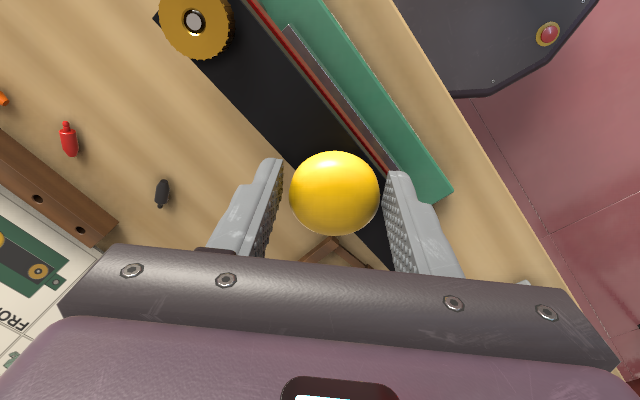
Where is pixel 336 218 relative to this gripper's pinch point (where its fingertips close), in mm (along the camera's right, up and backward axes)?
(0, -18, 19)

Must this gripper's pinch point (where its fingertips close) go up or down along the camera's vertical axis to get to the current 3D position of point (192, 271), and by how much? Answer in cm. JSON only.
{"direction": "down", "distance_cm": 2.5}

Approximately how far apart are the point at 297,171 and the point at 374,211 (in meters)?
0.040

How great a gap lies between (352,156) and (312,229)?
0.039m

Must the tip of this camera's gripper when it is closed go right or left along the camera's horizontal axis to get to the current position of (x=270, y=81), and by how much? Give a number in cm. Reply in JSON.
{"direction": "left", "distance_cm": 3.1}

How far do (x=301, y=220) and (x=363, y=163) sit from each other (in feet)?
0.127

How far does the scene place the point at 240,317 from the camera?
0.206 ft

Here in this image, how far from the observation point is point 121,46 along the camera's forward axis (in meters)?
0.250

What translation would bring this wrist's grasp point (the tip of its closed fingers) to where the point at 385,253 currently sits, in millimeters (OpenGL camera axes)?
(35, -43, -41)

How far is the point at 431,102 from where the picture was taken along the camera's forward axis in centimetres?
26.0

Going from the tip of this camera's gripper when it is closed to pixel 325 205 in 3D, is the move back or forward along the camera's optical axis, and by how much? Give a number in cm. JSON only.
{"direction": "back", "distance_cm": 2.2}

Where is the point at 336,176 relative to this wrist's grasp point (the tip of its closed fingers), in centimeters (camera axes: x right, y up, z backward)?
(0.0, 0.1, 2.8)

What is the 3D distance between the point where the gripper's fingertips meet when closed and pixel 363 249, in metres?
0.193

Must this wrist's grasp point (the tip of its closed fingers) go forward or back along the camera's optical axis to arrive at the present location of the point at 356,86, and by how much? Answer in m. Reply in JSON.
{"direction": "forward", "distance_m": 0.074}

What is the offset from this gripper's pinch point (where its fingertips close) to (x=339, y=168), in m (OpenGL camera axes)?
(0.001, 0.004, 0.029)

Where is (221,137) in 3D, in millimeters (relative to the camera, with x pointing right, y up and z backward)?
(-87, 55, -284)

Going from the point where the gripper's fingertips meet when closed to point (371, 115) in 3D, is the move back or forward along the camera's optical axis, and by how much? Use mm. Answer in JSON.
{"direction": "forward", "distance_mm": 84}

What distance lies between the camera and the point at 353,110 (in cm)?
23.1

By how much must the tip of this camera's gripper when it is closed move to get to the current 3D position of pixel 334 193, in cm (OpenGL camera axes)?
(-0.1, -0.6, 2.5)

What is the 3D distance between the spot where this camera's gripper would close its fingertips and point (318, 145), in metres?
0.022
